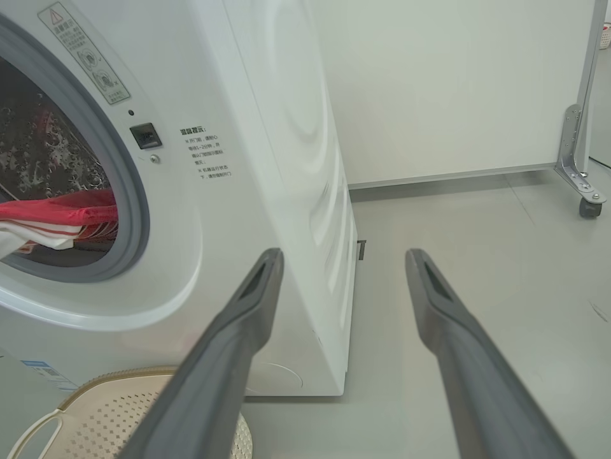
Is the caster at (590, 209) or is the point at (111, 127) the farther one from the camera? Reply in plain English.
The caster at (590, 209), I'd say.
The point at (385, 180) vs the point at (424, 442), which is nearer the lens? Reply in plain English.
The nearer one is the point at (424, 442).
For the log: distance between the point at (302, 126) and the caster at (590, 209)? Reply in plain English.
It's about 28.0 inches.
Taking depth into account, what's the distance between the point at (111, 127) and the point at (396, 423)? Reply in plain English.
Roughly 20.2 inches.
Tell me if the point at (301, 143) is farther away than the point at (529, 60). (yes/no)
no
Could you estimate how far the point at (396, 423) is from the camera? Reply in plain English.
It's roughly 17.3 inches from the lens.
